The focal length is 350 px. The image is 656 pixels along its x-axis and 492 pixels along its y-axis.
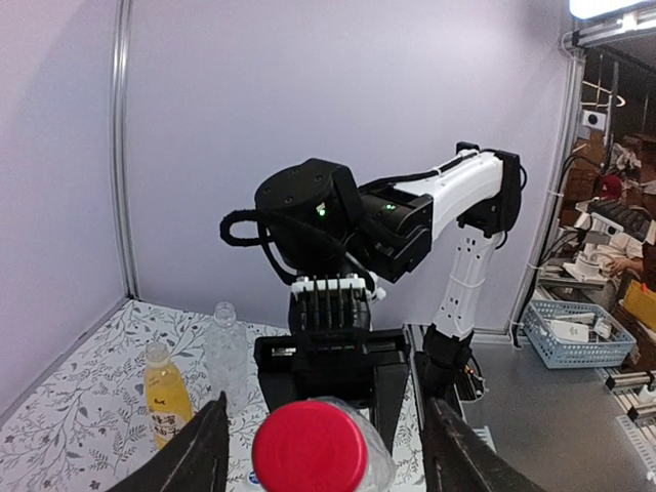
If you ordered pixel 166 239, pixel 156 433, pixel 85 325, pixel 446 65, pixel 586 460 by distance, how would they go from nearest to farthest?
pixel 156 433 < pixel 586 460 < pixel 446 65 < pixel 85 325 < pixel 166 239

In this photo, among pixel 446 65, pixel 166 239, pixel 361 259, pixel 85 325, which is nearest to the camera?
pixel 361 259

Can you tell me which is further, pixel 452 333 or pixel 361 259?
pixel 452 333

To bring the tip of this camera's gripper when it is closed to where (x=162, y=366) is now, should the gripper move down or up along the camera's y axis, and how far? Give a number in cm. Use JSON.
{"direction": "down", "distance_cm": 9.2}

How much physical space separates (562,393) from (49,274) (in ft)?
3.638

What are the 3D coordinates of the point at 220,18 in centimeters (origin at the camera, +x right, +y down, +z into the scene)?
(-22.3, -48.1, 62.8)

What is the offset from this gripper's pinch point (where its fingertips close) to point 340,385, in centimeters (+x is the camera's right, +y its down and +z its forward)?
(1.0, 3.8, 11.2)

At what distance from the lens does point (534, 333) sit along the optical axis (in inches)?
29.44

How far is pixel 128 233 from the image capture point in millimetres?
816

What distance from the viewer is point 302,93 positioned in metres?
0.673

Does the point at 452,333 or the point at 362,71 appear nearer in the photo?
the point at 452,333

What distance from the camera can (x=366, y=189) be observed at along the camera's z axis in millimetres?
342

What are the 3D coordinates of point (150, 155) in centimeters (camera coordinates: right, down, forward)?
(-41.4, -20.6, 74.6)

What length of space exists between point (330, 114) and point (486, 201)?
37.2 cm

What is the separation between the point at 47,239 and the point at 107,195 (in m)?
0.222

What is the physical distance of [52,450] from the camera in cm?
36.7

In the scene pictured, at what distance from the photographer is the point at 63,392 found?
0.483 metres

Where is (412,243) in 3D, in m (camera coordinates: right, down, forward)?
(0.074, 0.001, 0.288)

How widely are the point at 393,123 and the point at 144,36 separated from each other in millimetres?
613

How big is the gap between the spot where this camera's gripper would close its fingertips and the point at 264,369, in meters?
0.125

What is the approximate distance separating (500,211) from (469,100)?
0.320 meters

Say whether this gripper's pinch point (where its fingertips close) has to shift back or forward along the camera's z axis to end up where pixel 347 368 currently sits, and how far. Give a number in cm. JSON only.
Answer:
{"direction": "forward", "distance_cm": 10.8}

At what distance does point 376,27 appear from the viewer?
2.003 ft

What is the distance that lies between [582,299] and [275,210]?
4.334ft

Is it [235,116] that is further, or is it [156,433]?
[235,116]

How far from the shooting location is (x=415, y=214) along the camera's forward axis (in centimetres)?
29.8

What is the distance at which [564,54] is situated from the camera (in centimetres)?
57.2
